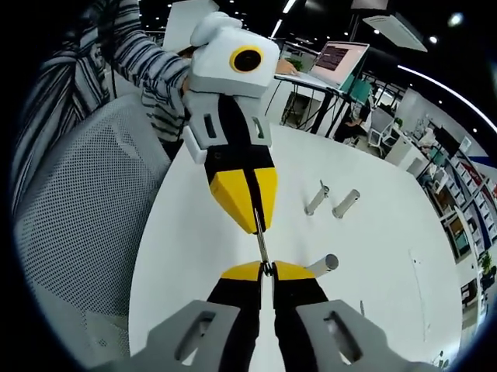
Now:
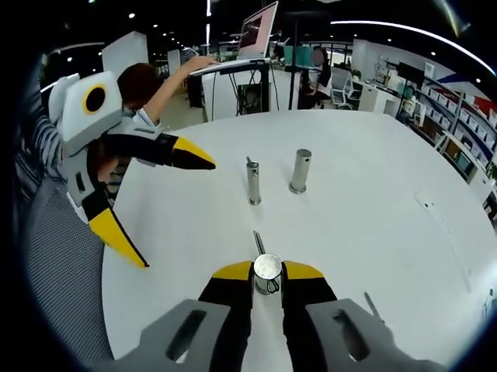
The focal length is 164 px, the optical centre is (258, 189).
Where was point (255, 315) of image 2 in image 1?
hidden
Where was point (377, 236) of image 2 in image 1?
[377, 268]
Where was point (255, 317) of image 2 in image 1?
hidden
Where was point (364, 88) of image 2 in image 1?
[400, 139]
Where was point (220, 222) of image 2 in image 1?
[282, 219]
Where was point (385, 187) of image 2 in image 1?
[392, 236]
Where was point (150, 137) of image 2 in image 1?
moved
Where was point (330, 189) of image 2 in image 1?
[357, 223]
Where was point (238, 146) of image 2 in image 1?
[298, 160]
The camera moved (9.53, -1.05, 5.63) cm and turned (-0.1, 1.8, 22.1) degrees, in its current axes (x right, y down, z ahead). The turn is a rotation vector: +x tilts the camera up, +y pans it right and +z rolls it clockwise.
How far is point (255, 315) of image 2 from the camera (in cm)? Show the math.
In image 1: hidden, so can't triangulate
Estimated depth ≈ 12.5 cm
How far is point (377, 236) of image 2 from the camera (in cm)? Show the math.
In image 1: (377, 268)
Lens distortion: too large to triangulate
Estimated depth ≈ 18.0 cm
